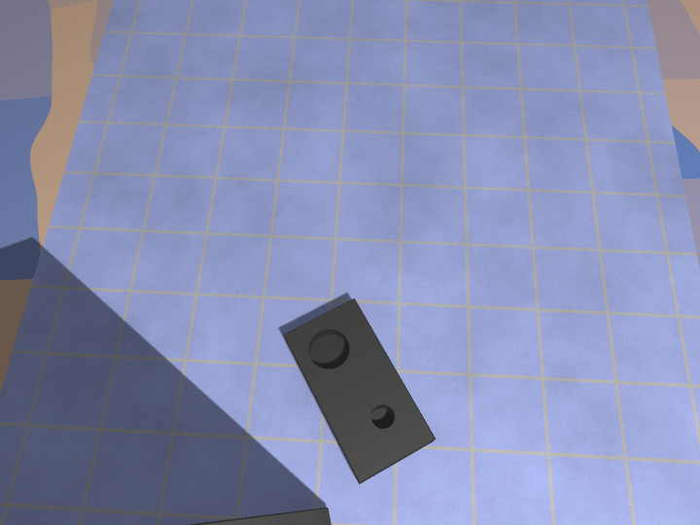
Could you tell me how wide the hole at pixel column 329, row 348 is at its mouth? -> ~1.9 cm
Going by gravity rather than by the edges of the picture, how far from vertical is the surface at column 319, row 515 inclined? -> ~12 degrees
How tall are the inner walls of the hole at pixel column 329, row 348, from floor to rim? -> ~0.9 cm
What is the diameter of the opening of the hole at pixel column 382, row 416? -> ~1.1 cm
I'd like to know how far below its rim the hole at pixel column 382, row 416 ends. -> ~1.0 cm
